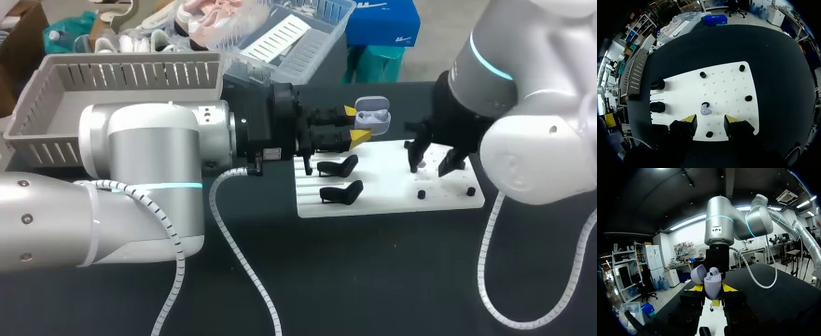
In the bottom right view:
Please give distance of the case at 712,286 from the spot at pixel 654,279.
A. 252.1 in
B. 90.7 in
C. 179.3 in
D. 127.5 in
D. 127.5 in
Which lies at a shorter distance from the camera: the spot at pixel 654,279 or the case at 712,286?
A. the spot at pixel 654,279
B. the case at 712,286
B. the case at 712,286
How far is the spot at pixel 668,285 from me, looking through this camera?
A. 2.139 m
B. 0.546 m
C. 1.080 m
A. 2.139 m
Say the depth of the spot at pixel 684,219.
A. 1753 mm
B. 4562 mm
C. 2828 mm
C. 2828 mm
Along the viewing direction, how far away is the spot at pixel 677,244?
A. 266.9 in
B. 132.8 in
B. 132.8 in
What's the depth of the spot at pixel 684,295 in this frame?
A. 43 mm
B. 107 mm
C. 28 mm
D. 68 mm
D. 68 mm
